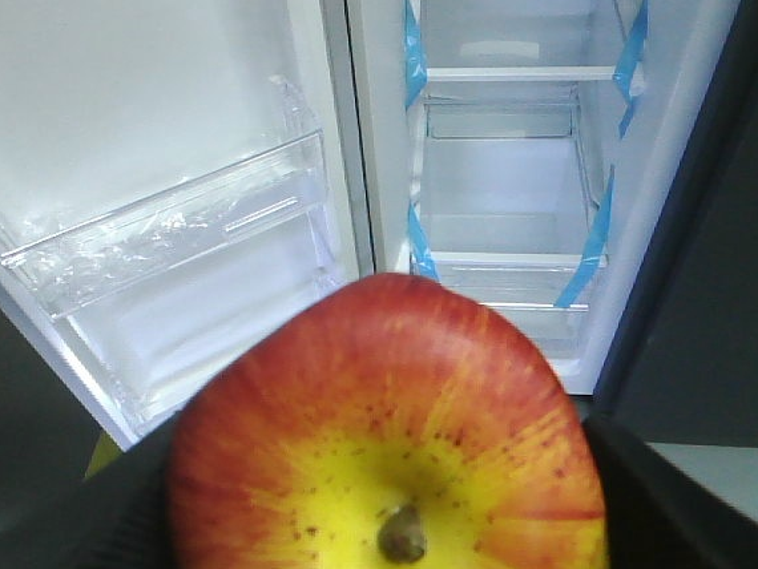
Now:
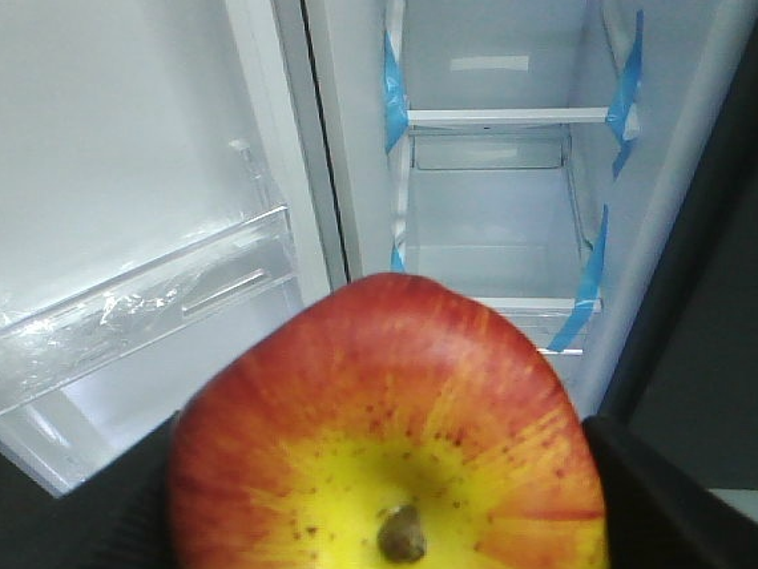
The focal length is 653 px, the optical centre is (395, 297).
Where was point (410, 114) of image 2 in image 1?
[429, 72]
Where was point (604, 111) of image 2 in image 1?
[612, 69]
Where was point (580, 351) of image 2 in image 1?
[585, 307]
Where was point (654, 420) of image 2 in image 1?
[655, 372]
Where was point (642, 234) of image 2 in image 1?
[646, 186]
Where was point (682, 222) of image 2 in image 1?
[683, 171]
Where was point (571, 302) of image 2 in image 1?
[578, 258]
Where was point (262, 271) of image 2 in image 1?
[295, 199]
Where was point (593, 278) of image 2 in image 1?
[599, 235]
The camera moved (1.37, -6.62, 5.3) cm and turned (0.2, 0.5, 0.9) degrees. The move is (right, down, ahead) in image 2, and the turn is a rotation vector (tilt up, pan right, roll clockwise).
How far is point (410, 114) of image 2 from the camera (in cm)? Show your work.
In image 1: (429, 72)
Lens distortion: small
Corrected for the turn = (429, 72) rotated by (-0.2, -0.5, -0.9) degrees = (420, 74)
Disparity in y = 74 − 114 = -40 px
Pixels from centre = 74 − 297 = -223 px
Depth = (focal length × move down − pixels from centre × move ahead) / disparity = (653 × (-6.62) − (-223) × 5.3) / (-40) = (-4322.86 − (-1181.9)) / (-40) = -3140.96 / (-40) = 78.5 cm
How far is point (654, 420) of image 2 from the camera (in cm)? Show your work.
In image 1: (655, 372)
Lens distortion: small
Corrected for the turn = (655, 372) rotated by (-0.2, -0.5, -0.9) degrees = (650, 370)
Disparity in y = 370 − 420 = -50 px
Pixels from centre = 370 − 297 = 73 px
Depth = (focal length × move down − pixels from centre × move ahead) / disparity = (653 × (-6.62) − 73 × 5.3) / (-50) = (-4322.86 − 386.9) / (-50) = -4709.76 / (-50) = 94.2 cm
